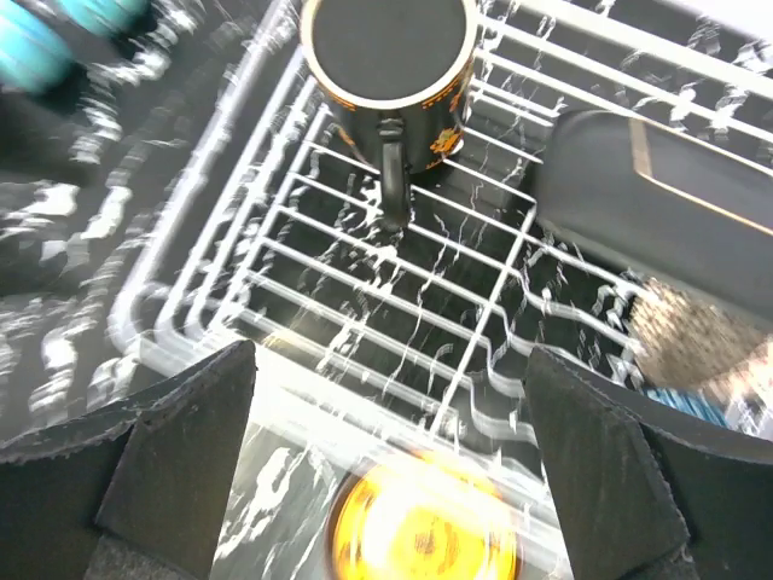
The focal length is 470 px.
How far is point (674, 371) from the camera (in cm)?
36.2
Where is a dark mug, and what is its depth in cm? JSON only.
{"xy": [390, 61], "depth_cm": 26.4}
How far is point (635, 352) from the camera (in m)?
0.373
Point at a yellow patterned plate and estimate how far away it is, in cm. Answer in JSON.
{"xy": [393, 532], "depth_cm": 36.9}
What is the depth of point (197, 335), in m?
0.396
